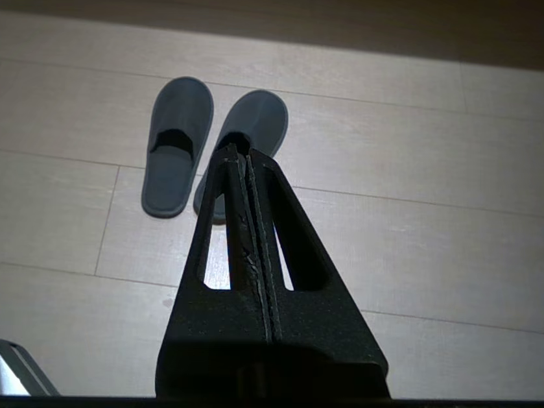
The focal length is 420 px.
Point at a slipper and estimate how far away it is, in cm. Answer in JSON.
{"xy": [184, 107], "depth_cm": 73.6}
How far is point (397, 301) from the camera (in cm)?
66.7
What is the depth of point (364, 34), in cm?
87.7
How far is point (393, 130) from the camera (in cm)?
78.9
